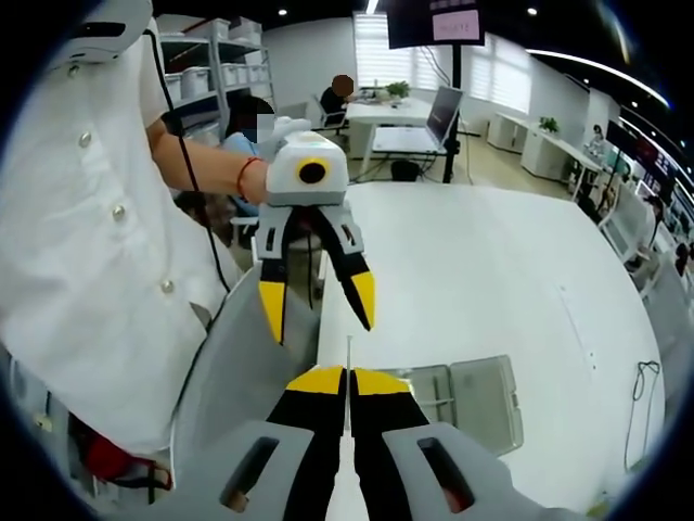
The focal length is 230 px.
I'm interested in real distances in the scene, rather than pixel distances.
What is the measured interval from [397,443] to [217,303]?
0.830 ft

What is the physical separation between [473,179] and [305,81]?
3.32 m

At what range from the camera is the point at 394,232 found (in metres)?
0.56

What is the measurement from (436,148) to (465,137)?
439.3 cm

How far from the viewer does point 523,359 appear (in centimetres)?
30.2

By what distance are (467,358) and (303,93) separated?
4532 mm

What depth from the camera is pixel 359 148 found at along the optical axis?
263.8cm

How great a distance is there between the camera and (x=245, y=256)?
144.1 centimetres

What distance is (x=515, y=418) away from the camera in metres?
0.21

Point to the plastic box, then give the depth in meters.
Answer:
(428,393), 0.295 meters

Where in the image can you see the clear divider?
(348, 353)

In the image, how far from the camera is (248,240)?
1171 millimetres

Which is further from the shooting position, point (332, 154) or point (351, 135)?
point (351, 135)

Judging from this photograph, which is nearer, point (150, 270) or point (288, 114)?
point (150, 270)

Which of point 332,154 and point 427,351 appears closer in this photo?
point 332,154

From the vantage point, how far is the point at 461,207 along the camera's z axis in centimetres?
62.5

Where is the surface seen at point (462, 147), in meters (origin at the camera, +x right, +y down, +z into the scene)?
(2.028, -2.085, 3.291)

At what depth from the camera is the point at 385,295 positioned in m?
0.43

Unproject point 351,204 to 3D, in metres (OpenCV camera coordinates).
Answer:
(0.013, -0.178, 0.657)
